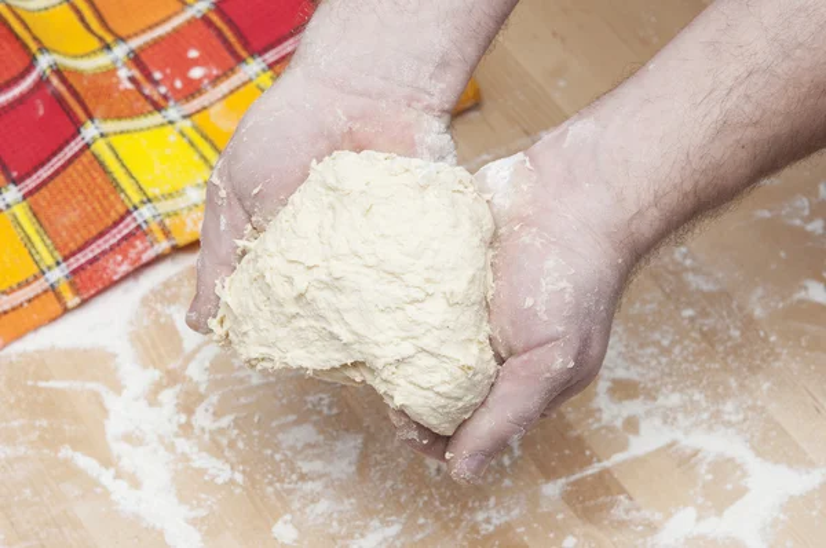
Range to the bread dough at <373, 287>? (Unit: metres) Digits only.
0.685
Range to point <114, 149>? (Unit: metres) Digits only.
0.881
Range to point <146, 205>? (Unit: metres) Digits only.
0.865
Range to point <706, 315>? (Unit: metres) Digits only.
0.850
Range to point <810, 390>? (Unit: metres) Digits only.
0.831
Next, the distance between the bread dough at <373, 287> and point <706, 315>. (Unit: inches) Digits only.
9.7
